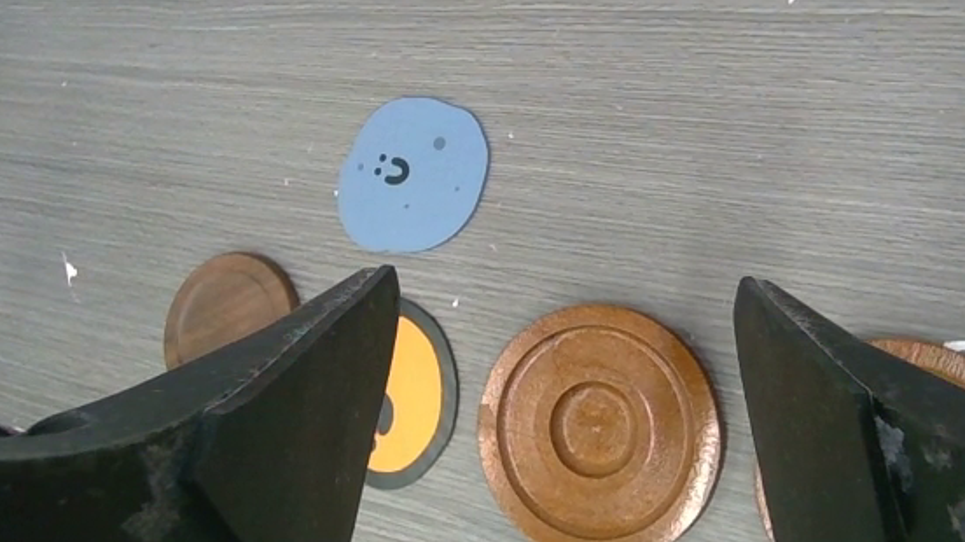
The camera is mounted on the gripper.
Distance from the claw tips to the blue coaster at (413,175) is estimated at 0.25 m.
The approach depth from the fingertips to the glossy brown rimmed coaster at (598,416) is about 0.06 m.
The axial distance from the jaws to the dark round wood coaster at (238,294) is 0.14 m.
Measured against the claw, the dark round wood coaster at (238,294) lies left.
To line up with the glossy brown rimmed coaster at (598,416), the gripper must shift right.
